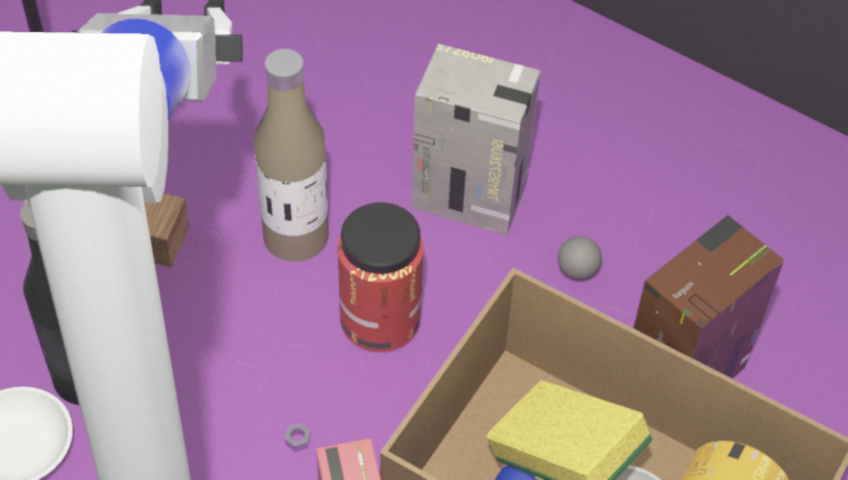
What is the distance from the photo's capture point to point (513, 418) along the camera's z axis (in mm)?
1229

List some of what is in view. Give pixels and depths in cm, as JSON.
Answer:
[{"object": "box", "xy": [473, 138], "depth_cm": 133.4}]

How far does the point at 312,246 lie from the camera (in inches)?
54.84

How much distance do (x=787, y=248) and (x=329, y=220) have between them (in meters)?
0.422

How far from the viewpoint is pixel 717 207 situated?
4.765 ft

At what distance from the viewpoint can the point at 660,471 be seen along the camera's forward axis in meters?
1.284

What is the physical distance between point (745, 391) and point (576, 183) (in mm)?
335

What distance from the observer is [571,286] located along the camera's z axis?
4.577 feet

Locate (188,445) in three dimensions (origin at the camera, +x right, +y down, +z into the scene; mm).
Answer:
(-196, 171, 1290)

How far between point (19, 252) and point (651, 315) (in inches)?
22.63

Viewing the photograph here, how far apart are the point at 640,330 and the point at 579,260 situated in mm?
137

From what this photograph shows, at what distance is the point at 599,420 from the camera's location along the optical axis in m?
1.189

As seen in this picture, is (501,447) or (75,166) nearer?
(75,166)

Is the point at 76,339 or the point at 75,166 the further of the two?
the point at 76,339

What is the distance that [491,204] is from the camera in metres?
1.398

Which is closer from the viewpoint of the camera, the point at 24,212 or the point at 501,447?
the point at 24,212

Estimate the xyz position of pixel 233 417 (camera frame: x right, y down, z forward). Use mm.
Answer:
(-160, 149, 1307)

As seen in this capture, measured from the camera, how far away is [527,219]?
1.439 metres
